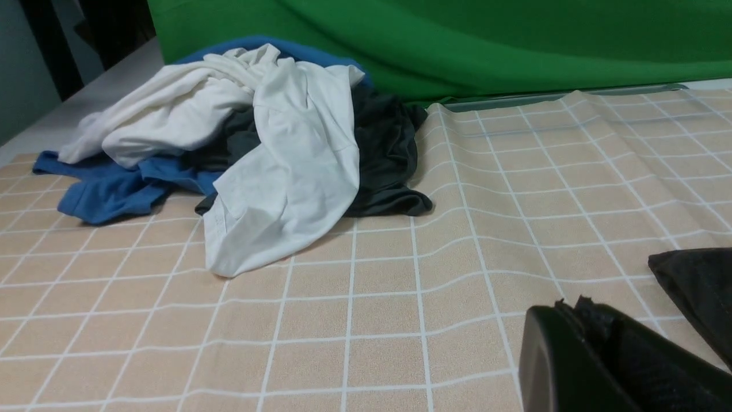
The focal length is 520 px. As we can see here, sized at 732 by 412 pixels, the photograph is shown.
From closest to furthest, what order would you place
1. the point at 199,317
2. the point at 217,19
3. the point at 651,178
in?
the point at 199,317 → the point at 651,178 → the point at 217,19

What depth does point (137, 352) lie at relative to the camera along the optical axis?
1.107 feet

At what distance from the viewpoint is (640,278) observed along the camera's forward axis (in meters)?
0.345

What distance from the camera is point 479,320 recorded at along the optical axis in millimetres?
324

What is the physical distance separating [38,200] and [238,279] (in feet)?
0.920

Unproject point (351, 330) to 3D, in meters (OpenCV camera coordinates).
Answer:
(-0.009, 0.080, 0.333)

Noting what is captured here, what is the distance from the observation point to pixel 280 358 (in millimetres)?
320

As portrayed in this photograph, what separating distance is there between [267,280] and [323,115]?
0.578 feet

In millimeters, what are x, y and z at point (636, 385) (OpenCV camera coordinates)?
(46, 30, 88)

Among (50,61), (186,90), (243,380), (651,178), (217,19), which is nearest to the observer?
(243,380)

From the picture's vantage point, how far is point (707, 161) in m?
0.463

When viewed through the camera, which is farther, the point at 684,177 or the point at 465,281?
the point at 684,177

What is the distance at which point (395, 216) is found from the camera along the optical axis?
0.437 m

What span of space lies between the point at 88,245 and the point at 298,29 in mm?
334

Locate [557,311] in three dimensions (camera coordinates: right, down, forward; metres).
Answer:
(0.040, 0.022, 0.109)

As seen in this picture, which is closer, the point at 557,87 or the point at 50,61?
the point at 557,87

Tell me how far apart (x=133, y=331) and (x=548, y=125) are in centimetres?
43.9

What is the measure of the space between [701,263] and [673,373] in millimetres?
281

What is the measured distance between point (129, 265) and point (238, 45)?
0.904ft

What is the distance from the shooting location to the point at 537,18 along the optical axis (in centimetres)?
60.3

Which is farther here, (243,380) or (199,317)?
(199,317)

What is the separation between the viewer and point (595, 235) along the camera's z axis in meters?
0.388

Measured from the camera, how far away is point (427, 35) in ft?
2.001
